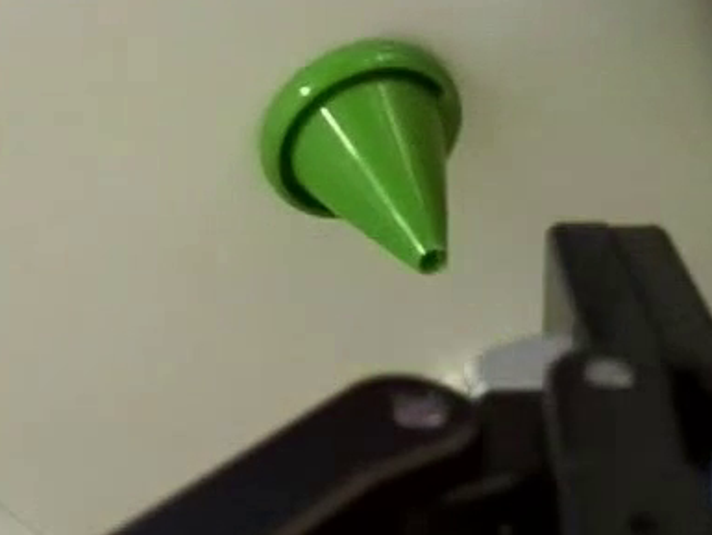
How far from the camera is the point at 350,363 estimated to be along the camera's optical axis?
54.8 centimetres

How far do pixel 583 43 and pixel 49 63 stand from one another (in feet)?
0.598

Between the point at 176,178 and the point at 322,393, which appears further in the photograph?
the point at 322,393

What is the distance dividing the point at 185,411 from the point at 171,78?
16.3 centimetres

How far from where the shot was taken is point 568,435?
0.385ft

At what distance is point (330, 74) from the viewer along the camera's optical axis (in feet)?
1.413

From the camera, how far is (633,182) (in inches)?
20.64

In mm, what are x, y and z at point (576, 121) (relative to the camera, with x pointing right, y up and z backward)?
(80, 53, -490)

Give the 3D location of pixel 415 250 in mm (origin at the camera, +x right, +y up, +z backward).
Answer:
(18, 5, -416)

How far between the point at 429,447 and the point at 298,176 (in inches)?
13.35

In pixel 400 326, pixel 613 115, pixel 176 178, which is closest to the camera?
pixel 176 178

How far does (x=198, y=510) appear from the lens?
4.28 inches

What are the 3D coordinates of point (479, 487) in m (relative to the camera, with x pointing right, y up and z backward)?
(0.011, -0.019, -0.123)

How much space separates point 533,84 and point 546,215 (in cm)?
6.9

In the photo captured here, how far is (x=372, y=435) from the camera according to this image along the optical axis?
118 mm

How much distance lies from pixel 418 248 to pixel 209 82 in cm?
8.5

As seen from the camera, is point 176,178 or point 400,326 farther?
point 400,326

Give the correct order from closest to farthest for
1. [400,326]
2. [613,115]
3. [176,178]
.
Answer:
1. [176,178]
2. [613,115]
3. [400,326]

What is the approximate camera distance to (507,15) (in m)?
0.444

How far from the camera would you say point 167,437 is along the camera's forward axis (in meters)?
0.544

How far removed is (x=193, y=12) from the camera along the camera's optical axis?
40.5 centimetres

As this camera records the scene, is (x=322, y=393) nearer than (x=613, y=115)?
No

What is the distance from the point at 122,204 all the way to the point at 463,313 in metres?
0.160
